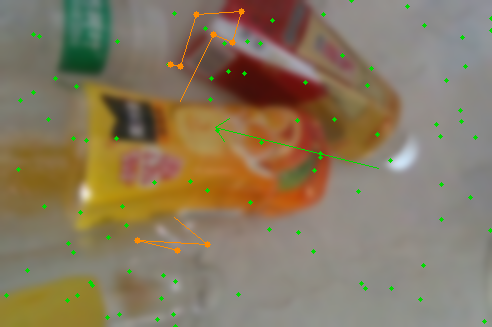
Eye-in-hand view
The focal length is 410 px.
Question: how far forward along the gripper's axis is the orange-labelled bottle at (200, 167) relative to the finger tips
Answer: Along the gripper's pointing direction, the orange-labelled bottle at (200, 167) lies ahead of the fingertips by 0.089 metres.

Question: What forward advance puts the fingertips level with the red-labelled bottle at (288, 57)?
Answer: Depth-wise, along the approach, the red-labelled bottle at (288, 57) lies in front of the fingers by 0.158 metres.

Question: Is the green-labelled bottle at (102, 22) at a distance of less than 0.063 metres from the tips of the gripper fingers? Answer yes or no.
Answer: No.

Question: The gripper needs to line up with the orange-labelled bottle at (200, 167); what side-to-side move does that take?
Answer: Compared with the fingertips, the orange-labelled bottle at (200, 167) sits off to the side by 0.046 metres left.

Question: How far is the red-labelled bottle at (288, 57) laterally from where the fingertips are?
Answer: The TCP must translate sideways to align with the red-labelled bottle at (288, 57), by 0.009 metres left.

